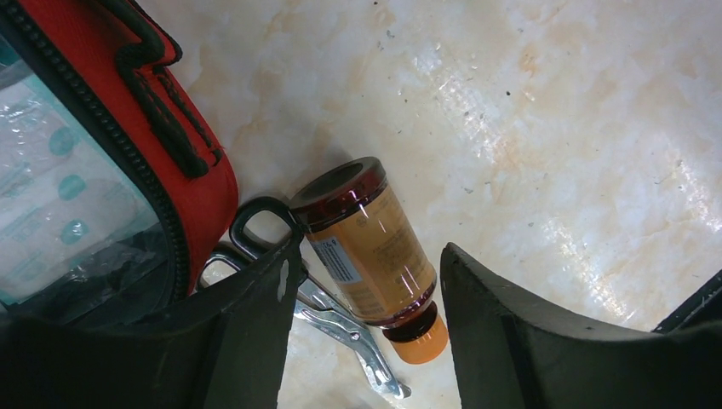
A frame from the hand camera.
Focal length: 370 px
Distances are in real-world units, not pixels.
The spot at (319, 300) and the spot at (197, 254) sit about 10.5 cm from each other.
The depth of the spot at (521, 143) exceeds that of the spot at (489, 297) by 10.8 cm.
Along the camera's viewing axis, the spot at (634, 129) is 21.0 cm out.
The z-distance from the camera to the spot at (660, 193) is 22.5 cm.
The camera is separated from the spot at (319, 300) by 19.6 cm.
